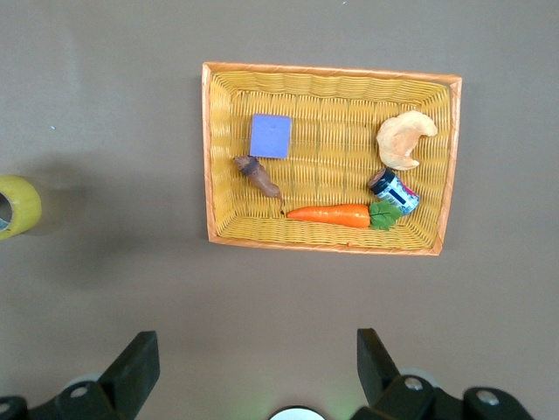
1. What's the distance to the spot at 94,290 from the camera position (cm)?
65.7 cm
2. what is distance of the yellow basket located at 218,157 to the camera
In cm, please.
55.2 cm
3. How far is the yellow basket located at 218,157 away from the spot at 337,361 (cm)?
46.2 cm
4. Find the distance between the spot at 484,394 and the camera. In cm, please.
9.7 cm
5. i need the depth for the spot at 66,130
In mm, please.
594 mm
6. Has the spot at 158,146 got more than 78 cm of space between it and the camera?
no
